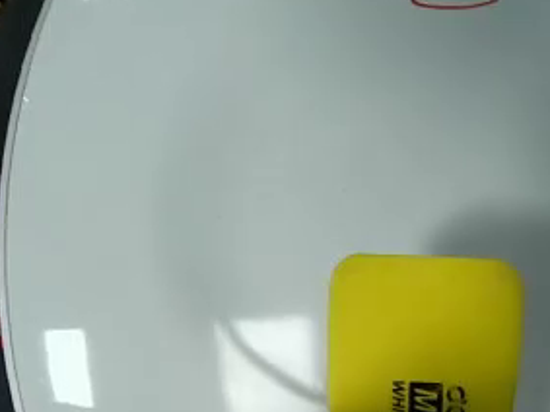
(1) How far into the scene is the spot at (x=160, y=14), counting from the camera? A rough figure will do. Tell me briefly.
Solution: Depth: 250 millimetres.
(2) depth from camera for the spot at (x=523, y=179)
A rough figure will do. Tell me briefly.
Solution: Roughly 147 millimetres from the viewpoint.
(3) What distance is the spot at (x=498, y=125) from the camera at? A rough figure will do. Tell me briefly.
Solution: Roughly 155 millimetres from the viewpoint.
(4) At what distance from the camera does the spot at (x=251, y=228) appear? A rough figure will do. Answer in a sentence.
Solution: That's 193 millimetres.
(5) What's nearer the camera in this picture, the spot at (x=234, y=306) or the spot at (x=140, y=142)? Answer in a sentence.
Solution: The spot at (x=234, y=306) is nearer.
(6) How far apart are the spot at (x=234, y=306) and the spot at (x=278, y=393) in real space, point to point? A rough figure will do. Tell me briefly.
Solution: Just about 45 millimetres.
